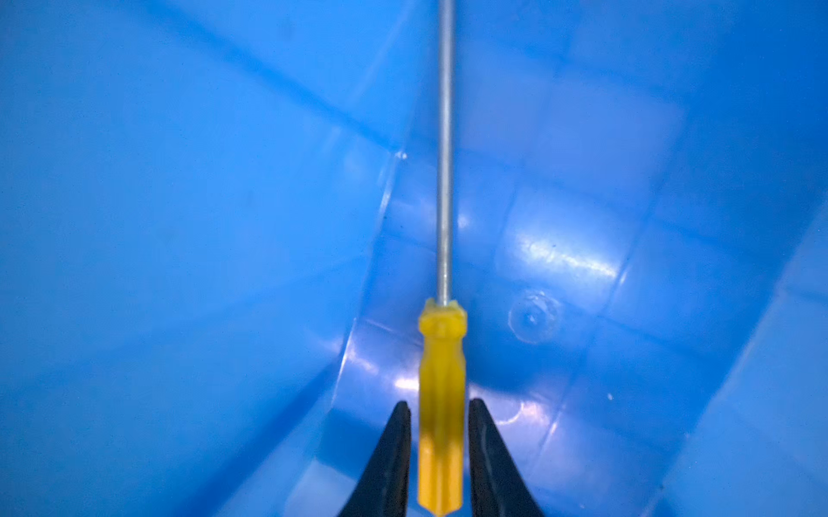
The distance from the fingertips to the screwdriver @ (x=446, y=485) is 21 millimeters.
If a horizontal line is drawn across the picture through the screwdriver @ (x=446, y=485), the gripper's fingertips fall above it.
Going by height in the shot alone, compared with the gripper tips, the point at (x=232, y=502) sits lower.
